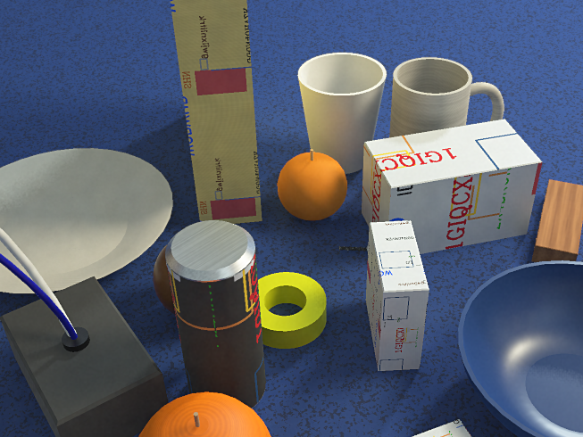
Weighing the block at (561, 222) against the bowl at (560, 358) for camera distance, the nearer is the bowl.
Taking depth into account, the box at (395, 295) and the block at (561, 222) are 21.4 cm apart.
Taking depth into account, the surface at (77, 199) and the bowl at (560, 358) are 43.3 cm apart.
Taking depth into account, the can at (218, 309) and the surface at (14, 164) are 35.8 cm apart.
